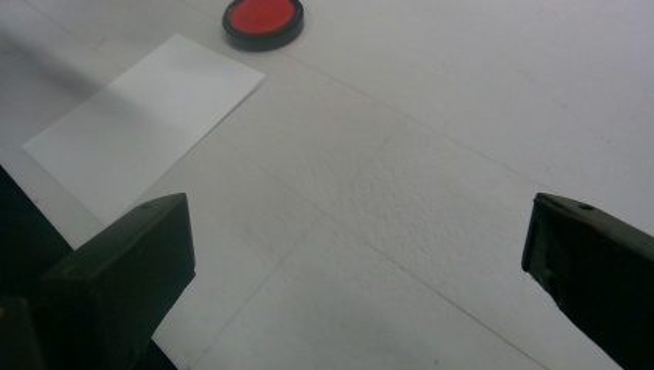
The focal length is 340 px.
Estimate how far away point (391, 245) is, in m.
0.187
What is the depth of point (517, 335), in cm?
16.1
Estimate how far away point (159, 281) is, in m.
0.071
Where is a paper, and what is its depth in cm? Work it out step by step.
Pixel: (110, 148)
Edges: (66, 187), (209, 51)
Span in the image = √((209 - 66)² + (187 - 51)²) = 197 px
Actual span ≈ 14.7 cm
Distance from the camera = focal length · actual span / span in the image = 340 · 14.7 / 197 = 25.4 cm
